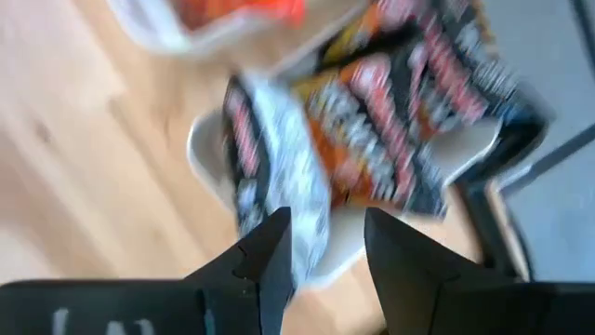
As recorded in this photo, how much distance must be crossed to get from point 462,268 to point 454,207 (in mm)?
286

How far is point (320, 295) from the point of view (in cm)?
30.0

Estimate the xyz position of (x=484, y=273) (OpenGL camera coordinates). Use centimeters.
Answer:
(3.8, -2.1, -6.1)

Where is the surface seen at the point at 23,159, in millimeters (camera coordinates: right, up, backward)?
(-219, 7, -234)

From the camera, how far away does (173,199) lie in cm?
26.1

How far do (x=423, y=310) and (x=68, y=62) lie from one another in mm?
291

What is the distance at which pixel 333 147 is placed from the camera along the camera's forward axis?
9.23 inches

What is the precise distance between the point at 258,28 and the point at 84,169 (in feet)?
0.61

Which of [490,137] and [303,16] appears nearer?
[490,137]

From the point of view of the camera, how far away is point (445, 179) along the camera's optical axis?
214 mm

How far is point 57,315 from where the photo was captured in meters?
0.03

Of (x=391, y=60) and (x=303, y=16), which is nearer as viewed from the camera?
(x=391, y=60)

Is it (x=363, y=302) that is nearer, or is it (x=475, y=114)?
(x=475, y=114)

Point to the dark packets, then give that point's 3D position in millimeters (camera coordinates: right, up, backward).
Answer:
(390, 121), at (59, 31, -197)

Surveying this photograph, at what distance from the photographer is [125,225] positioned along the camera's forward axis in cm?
25.6

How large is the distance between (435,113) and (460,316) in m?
0.18

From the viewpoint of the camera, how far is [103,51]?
0.775 ft

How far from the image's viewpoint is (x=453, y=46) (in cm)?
18.0
